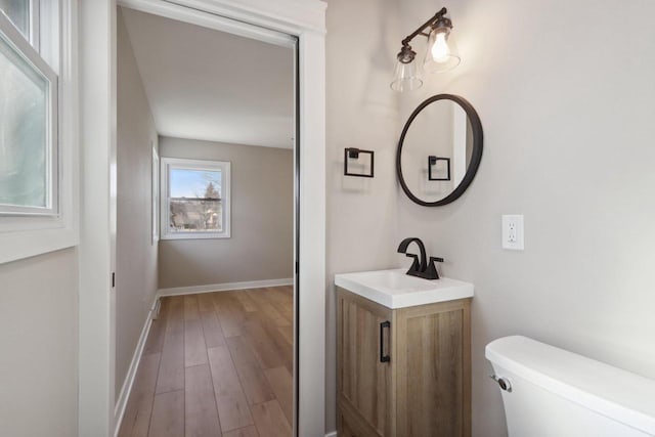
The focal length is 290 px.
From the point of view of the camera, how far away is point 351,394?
142 cm

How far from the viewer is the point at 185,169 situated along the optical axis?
181 inches

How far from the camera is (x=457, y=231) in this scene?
1372 millimetres

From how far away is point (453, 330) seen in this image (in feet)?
4.17

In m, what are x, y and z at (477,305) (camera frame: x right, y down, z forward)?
(0.66, 0.38, 1.29)

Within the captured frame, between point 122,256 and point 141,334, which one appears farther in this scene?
point 141,334

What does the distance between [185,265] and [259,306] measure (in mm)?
1502

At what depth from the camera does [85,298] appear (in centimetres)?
110

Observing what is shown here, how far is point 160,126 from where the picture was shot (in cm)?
401

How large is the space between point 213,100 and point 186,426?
2905mm

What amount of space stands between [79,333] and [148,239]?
2.35 m

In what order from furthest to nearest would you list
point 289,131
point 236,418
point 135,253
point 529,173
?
point 289,131 > point 135,253 > point 236,418 > point 529,173

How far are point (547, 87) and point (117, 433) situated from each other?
261 centimetres

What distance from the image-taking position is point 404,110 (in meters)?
1.67

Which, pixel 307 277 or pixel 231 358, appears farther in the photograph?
pixel 231 358

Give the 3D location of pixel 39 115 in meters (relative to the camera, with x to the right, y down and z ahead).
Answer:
(-0.88, -0.32, 0.89)

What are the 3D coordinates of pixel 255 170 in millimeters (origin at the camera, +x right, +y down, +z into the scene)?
(-1241, -827, 5027)

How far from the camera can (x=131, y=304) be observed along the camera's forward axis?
2.18m

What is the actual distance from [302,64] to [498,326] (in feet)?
4.93

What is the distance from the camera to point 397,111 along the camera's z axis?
5.61ft

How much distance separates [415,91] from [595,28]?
789 millimetres

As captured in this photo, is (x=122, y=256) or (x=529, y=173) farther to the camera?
(x=122, y=256)

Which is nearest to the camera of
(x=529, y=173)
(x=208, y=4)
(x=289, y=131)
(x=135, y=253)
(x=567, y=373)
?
(x=567, y=373)
